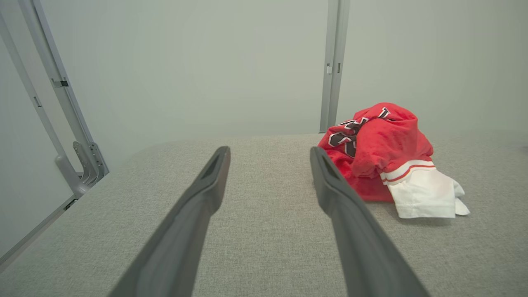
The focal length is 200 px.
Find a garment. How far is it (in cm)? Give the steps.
Pixel: (379, 144)
Edge pixels: (355, 113), (423, 217)
Span in pixels = sqrt((423 - 355)**2 + (217 - 113)**2) = 124 px
Actual span ~ 15.5 cm
Distance from the camera = focal length * actual span / span in pixels = 200 * 15.5 / 124 = 25.0 cm
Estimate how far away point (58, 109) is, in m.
0.754
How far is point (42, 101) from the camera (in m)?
0.676
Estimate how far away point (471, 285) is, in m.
0.184
